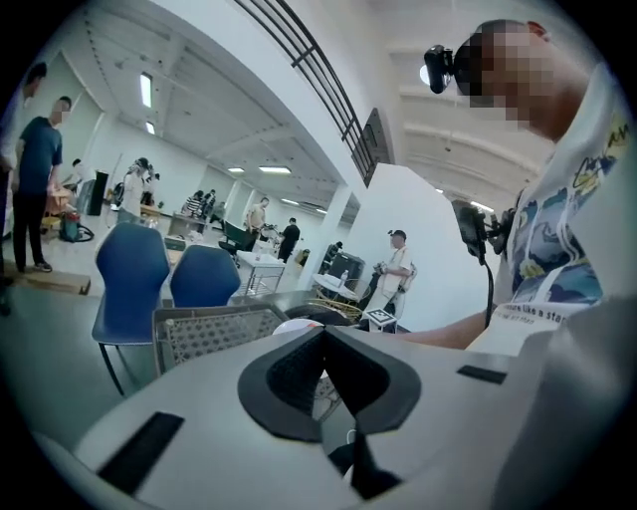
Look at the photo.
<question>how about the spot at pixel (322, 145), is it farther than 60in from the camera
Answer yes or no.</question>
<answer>Yes</answer>
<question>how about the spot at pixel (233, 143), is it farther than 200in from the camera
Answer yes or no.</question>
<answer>No</answer>
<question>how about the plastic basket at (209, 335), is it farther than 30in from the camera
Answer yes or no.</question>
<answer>No</answer>
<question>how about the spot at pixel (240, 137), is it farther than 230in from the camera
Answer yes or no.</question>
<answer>No</answer>
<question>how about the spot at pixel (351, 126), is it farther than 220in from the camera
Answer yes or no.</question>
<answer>No</answer>
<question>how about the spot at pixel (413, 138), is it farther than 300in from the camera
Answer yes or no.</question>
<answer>No</answer>
